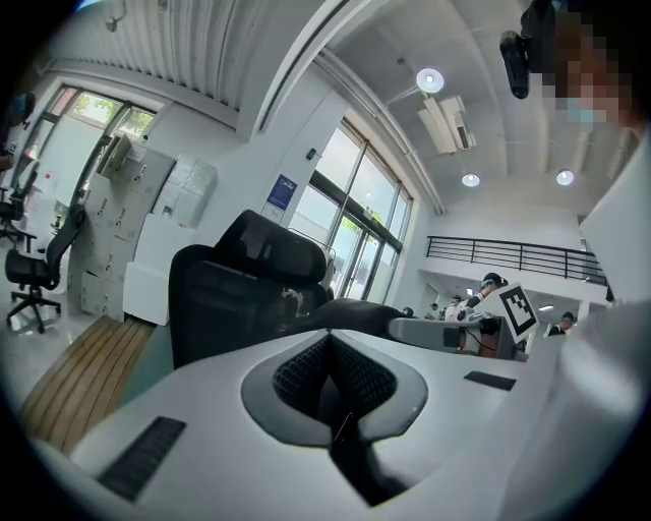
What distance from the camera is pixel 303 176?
2205 millimetres

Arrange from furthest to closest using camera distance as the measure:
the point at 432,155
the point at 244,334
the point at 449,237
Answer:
1. the point at 449,237
2. the point at 432,155
3. the point at 244,334

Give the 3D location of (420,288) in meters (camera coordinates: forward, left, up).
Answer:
(5.159, -3.470, -1.162)

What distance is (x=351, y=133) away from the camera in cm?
303.0

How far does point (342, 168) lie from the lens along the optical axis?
9.760ft

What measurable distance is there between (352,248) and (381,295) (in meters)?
1.872

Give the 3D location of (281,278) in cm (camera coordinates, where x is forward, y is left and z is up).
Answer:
(49.4, 15.2, -6.9)

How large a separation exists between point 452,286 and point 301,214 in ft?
19.777

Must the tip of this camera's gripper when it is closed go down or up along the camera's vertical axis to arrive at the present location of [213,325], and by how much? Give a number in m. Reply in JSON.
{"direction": "down", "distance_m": 0.125}

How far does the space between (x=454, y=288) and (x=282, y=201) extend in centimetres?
669.8

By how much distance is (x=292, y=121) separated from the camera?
1933mm

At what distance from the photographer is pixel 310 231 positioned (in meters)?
2.714

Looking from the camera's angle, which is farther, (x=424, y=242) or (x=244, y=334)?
(x=424, y=242)

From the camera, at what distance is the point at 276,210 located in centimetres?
201.5

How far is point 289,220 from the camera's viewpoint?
2150 millimetres

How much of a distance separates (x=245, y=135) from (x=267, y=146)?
1.094 feet

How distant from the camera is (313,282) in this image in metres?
0.557

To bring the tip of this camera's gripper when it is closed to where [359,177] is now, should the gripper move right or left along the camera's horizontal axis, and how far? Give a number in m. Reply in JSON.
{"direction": "right", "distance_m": 0.735}

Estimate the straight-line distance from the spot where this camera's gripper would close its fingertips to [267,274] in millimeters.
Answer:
403

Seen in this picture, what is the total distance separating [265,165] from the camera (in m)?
1.851

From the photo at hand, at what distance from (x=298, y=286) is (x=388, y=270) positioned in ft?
13.778

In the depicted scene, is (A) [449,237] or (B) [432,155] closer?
(B) [432,155]

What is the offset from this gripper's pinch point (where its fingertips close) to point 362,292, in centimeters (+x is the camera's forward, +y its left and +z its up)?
(362.2, -87.4, -82.8)

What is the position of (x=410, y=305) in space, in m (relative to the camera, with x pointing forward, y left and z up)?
(4.814, -2.872, -1.679)

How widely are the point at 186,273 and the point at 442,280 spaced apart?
6.485 m

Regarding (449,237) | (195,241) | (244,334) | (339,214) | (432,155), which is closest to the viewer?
(244,334)

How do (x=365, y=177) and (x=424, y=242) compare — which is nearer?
(x=365, y=177)
